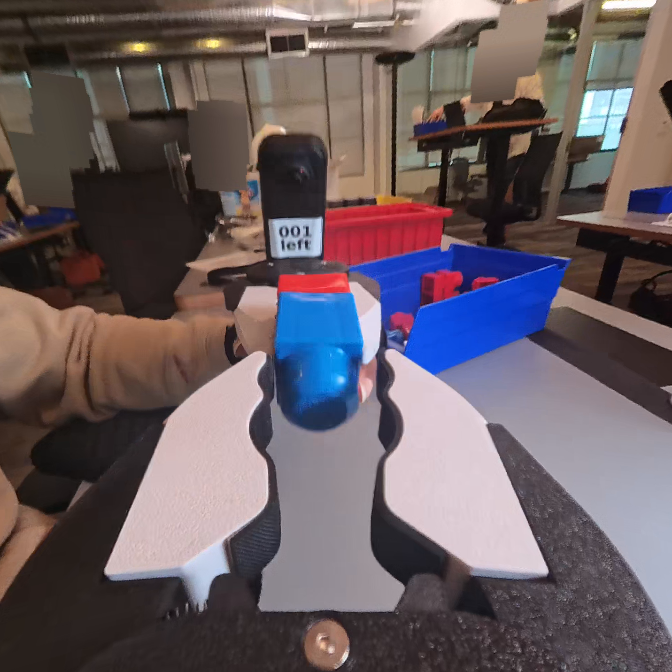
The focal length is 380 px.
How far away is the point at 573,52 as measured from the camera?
5347 millimetres

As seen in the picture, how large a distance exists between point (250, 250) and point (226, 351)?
0.915m

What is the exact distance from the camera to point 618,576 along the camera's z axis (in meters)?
0.058

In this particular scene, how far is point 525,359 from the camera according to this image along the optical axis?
1.640 feet

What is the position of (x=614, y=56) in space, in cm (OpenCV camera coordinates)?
(332.7, -329.4, 510.3)

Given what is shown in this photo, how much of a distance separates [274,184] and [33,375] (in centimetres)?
27.6

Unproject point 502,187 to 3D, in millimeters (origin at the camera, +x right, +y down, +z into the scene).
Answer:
(1371, -1199, 3366)

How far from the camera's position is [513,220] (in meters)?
3.521

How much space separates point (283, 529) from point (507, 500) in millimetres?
245

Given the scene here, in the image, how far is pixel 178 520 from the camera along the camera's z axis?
6.5 centimetres

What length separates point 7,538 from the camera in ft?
0.921

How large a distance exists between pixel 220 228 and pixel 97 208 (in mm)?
456

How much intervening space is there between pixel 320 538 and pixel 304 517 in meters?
0.024

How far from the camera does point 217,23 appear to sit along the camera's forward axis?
16.680 feet

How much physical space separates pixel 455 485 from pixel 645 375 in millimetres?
497

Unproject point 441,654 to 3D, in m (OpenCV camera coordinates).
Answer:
(0.013, 0.041, 0.044)

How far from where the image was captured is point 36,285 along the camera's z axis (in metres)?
3.573

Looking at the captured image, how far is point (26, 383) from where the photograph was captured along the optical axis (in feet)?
1.075
